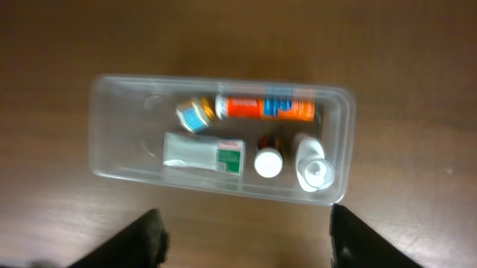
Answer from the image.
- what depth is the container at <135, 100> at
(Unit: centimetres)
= 40.9
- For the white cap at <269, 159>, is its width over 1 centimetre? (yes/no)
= yes
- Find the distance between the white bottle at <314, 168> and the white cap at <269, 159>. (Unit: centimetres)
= 4.7
